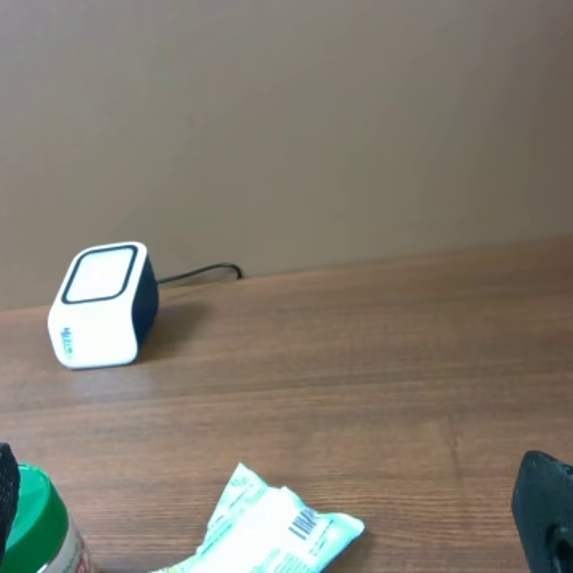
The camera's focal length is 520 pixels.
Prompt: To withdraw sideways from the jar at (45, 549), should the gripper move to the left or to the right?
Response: right

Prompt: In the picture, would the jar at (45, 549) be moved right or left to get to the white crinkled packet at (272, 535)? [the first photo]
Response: right

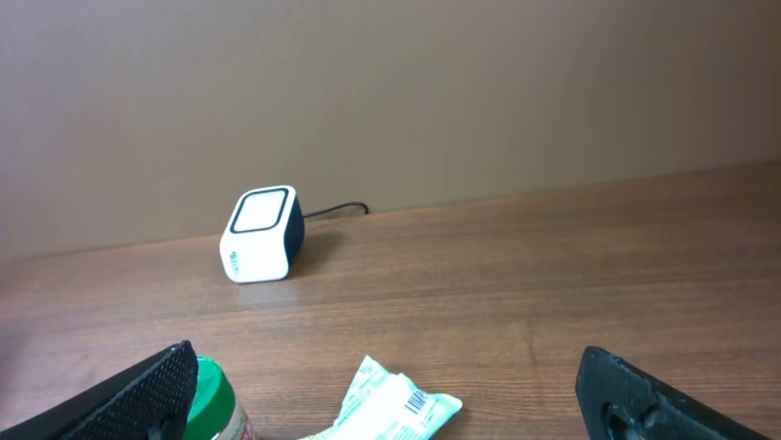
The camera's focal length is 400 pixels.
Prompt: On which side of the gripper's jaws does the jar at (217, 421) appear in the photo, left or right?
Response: left

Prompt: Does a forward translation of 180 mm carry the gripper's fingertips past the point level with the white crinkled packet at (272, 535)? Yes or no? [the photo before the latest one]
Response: yes

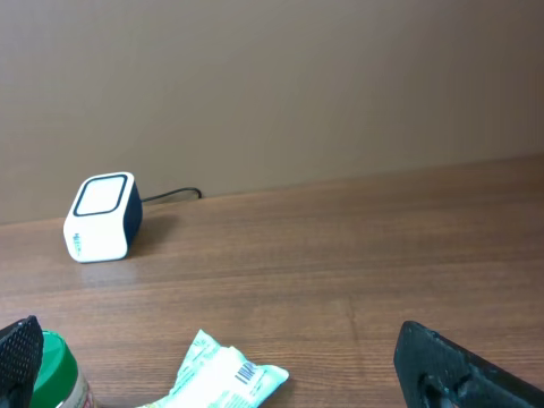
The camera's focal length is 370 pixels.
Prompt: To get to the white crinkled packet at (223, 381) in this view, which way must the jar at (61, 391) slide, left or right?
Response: right

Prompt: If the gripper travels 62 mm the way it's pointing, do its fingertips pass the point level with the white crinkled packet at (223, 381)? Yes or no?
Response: no

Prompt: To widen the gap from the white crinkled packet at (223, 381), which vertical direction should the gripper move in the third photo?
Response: up

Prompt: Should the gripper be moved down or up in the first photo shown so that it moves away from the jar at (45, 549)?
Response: up

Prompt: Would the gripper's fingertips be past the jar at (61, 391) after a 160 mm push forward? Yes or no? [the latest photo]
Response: yes

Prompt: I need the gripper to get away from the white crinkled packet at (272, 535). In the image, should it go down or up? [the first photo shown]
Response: up

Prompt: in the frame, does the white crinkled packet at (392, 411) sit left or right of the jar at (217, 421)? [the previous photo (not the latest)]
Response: right

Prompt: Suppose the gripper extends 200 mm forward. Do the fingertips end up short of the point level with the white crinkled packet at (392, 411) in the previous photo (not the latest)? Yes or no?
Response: no

